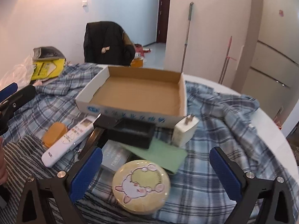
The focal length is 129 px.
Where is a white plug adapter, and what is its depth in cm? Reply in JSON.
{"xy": [185, 130], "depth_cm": 19.8}
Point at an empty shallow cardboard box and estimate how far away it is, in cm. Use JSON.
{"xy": [138, 96], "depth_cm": 33.1}
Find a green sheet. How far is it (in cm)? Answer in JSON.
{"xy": [166, 154], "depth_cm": 19.1}
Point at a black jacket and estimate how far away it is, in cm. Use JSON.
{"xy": [108, 44], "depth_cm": 124.6}
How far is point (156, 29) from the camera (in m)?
3.712
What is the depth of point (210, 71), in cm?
142.9
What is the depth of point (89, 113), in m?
0.265
